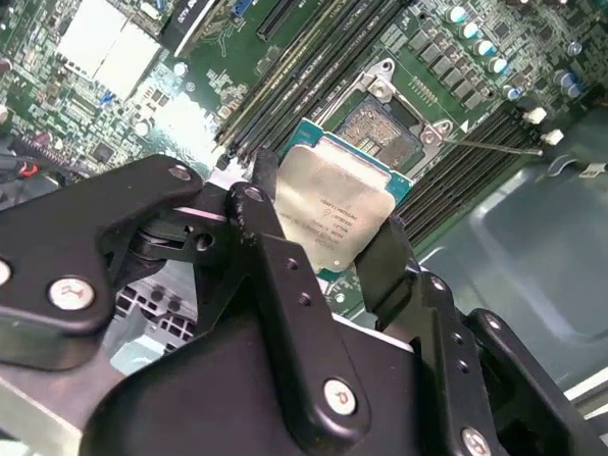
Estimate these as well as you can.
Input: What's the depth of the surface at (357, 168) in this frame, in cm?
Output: 13.6 centimetres
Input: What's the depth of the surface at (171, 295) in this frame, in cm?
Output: 34.3 centimetres
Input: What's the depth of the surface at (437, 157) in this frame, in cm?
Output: 27.4 centimetres
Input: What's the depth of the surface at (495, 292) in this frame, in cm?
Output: 24.1 centimetres
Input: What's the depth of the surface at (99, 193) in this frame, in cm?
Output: 8.1 centimetres
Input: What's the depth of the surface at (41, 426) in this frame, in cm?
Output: 5.5 centimetres
